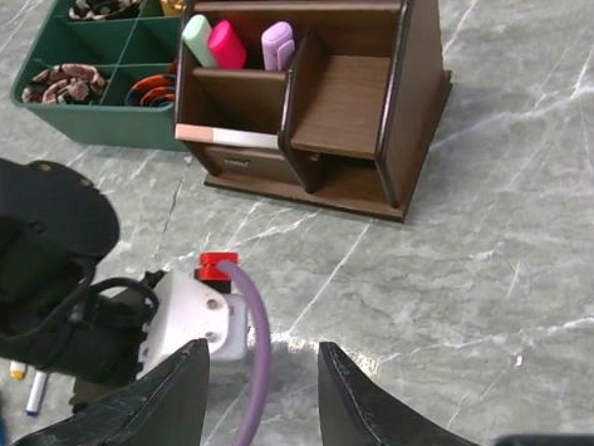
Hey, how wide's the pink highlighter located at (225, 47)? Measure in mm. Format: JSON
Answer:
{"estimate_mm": 25}
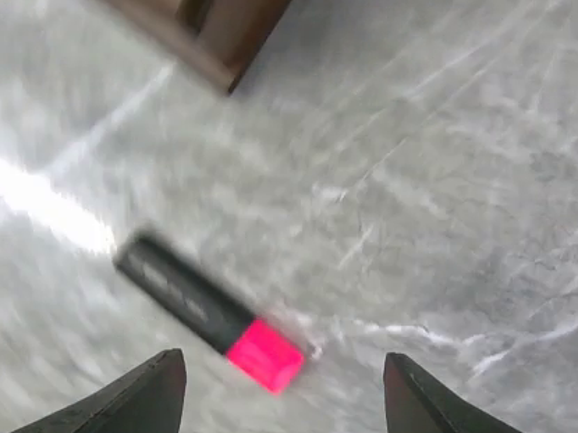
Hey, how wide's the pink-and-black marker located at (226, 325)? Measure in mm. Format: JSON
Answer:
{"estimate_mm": 24}
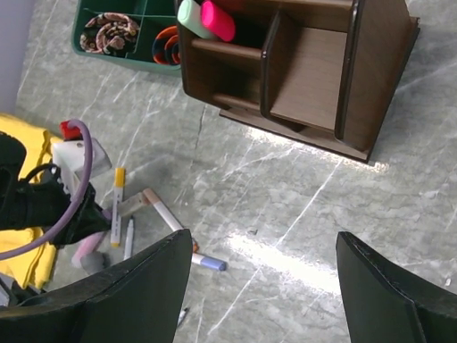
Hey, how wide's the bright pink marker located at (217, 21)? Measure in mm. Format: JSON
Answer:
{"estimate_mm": 21}
